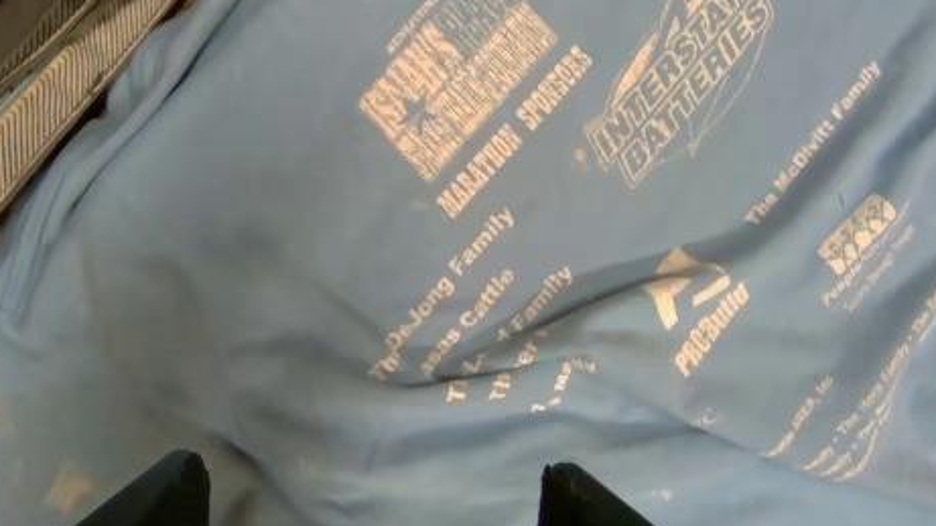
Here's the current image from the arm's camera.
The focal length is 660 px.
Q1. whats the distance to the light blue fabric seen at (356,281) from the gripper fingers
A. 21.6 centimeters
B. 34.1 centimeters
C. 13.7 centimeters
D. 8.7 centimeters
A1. A

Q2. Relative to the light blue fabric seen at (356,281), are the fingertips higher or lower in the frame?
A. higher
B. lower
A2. B

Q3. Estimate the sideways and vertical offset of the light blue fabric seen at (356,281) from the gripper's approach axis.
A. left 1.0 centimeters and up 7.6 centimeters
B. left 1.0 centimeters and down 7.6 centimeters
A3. B

